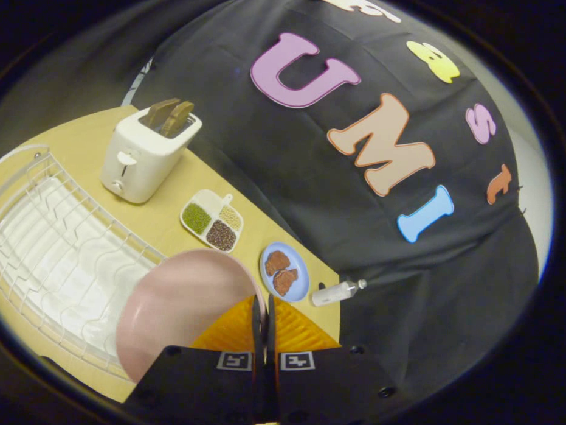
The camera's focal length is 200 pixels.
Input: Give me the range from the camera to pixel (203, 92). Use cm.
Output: 55.7 centimeters.
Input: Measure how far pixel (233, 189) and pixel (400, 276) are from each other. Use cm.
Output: 96.1 centimeters.
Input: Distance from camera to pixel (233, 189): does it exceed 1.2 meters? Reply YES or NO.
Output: NO.
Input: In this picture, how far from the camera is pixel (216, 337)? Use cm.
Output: 8.1 centimeters.
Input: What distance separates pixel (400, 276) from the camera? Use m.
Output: 0.880 meters.
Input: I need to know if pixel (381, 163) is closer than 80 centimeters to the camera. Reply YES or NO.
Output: YES.
